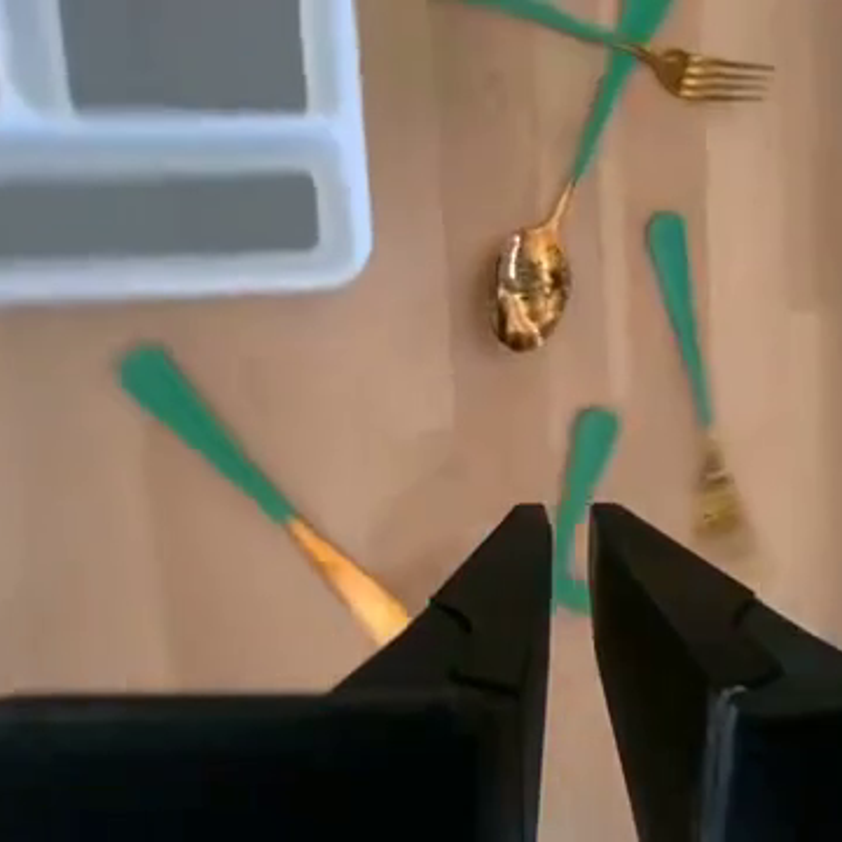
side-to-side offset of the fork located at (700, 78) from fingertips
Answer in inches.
Right by 3.7 in.
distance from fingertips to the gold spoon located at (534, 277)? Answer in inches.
10.7 in.
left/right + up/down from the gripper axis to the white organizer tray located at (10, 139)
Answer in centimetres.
Left by 19.0 cm; up by 5.6 cm.
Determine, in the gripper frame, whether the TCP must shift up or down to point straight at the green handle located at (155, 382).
Down.
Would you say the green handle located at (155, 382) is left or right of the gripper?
Left.
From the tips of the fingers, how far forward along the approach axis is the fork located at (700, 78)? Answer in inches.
13.2 in.
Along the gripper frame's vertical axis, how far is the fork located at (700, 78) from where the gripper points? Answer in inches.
Up by 3.3 in.
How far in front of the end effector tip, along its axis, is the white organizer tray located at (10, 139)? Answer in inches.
7.8 in.
